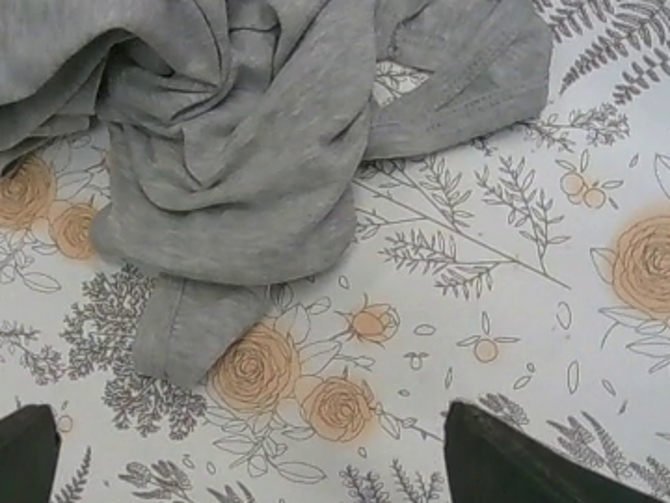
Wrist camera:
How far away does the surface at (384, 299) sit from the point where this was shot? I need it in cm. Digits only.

31.3

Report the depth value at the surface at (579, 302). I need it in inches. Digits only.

12.0

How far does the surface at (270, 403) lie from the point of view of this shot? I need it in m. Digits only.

0.309

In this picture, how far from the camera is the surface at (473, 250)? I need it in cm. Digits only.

31.4

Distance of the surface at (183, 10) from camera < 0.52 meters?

yes

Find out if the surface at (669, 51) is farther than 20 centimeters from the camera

yes

